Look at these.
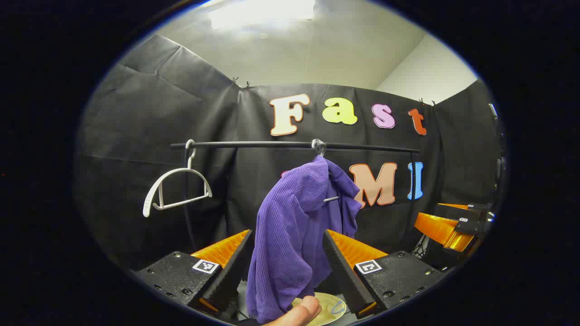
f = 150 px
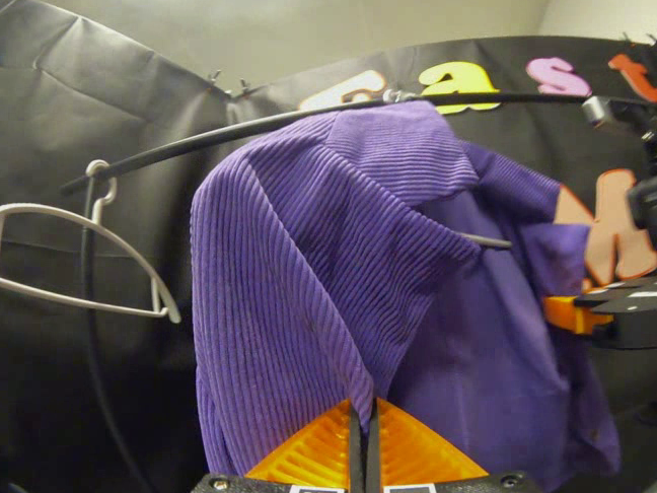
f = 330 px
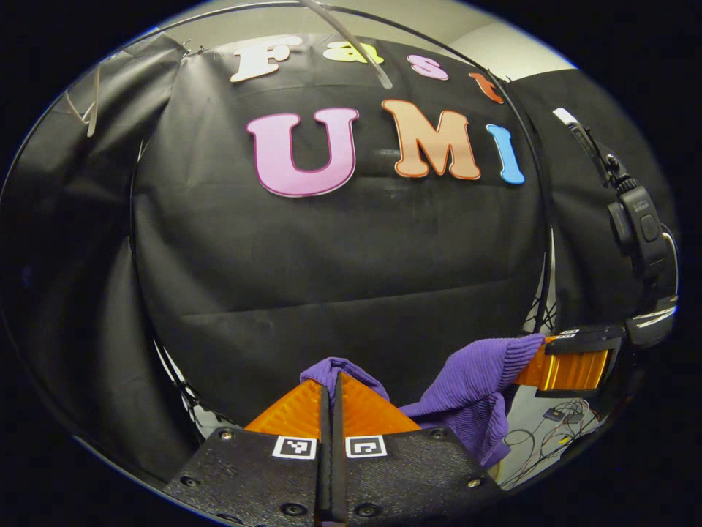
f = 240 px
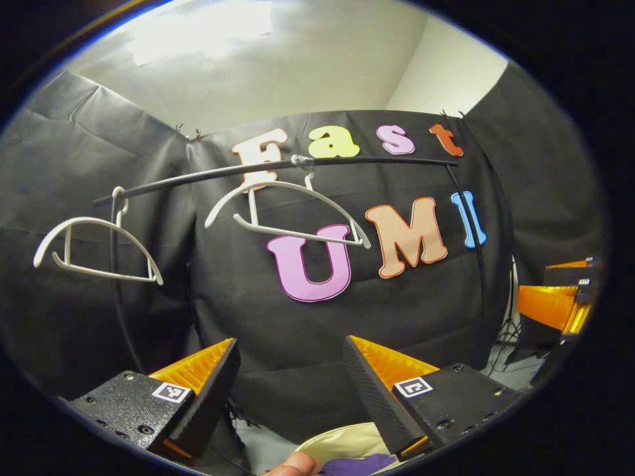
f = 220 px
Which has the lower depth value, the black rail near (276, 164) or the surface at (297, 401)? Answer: The black rail near (276, 164), I think.
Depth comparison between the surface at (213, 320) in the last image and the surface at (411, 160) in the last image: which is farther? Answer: I'd go with the surface at (213, 320) in the last image.
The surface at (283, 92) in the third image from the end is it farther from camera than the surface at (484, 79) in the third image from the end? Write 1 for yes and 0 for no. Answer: 1
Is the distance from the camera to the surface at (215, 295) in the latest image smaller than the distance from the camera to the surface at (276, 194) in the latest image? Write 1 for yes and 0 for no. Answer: 1
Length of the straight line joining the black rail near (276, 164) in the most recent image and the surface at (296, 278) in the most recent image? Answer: It comes to 0.474 metres.
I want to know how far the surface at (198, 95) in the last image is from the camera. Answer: Roughly 1.401 metres from the viewpoint.
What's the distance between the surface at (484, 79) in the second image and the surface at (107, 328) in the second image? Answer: ~1.071 metres
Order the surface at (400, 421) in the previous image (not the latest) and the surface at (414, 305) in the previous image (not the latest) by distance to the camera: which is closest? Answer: The closer one is the surface at (400, 421) in the previous image (not the latest).
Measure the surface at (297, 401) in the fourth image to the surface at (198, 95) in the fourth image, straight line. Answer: My estimate is 2.727 metres.
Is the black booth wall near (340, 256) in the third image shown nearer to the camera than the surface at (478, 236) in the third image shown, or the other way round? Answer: The closer one is the black booth wall near (340, 256) in the third image shown.
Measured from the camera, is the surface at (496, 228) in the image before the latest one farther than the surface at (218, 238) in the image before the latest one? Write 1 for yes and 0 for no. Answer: 1
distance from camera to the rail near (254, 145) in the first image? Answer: Around 0.355 metres.
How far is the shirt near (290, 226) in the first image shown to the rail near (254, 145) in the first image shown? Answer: It's about 0.237 metres.
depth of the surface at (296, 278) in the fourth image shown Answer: Estimated at 0.706 metres.
